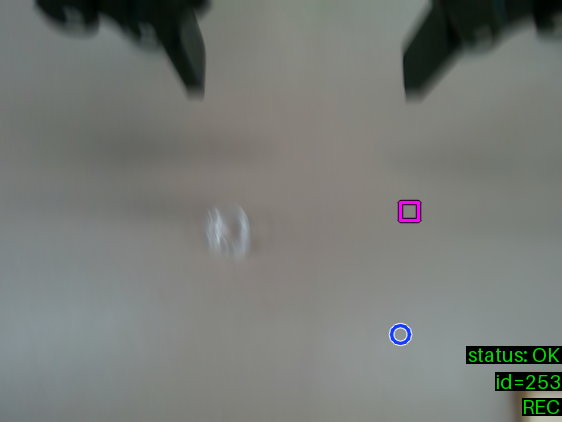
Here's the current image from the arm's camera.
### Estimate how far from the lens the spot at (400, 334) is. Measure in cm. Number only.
41.1

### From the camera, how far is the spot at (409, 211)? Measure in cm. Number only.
44.9

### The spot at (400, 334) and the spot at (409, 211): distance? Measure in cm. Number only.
15.6

